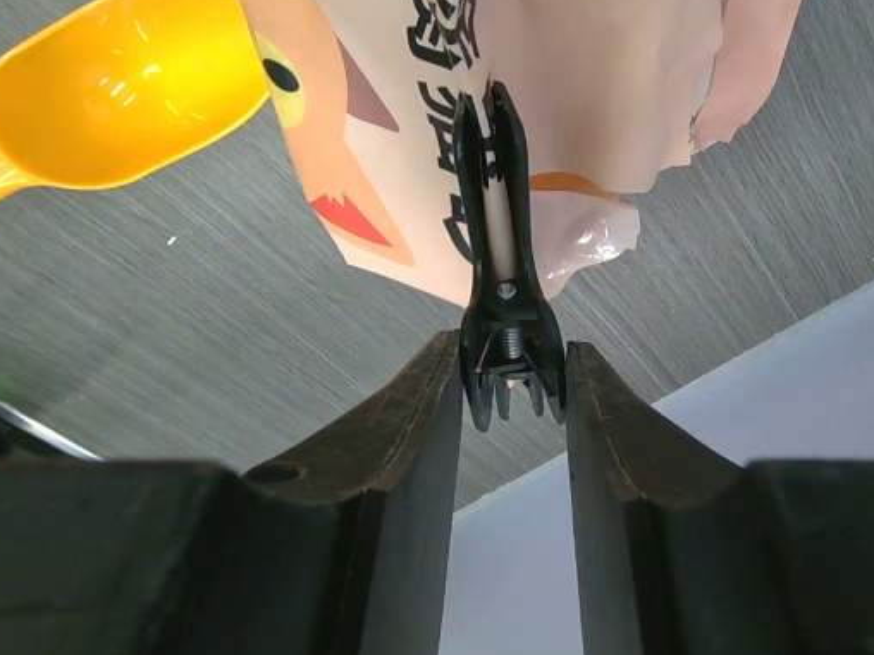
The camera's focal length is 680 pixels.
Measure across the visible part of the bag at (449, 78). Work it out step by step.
Real size ~ 14.1 cm
Edges: (269, 78), (775, 78)
Size in the image = 775 - 269 = 506 px
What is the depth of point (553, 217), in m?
0.173
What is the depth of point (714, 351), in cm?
41.0
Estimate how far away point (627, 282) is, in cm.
37.3
